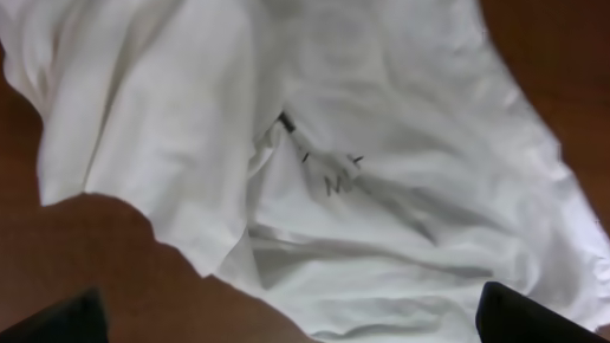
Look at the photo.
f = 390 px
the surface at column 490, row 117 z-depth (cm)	33.8
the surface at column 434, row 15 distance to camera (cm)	32.1
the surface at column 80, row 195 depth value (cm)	22.0
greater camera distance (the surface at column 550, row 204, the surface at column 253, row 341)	surface at column 550, row 204
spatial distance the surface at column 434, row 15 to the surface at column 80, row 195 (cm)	29.7
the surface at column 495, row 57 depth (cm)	34.0
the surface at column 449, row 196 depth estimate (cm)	31.6
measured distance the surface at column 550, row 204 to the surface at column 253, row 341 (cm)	30.0
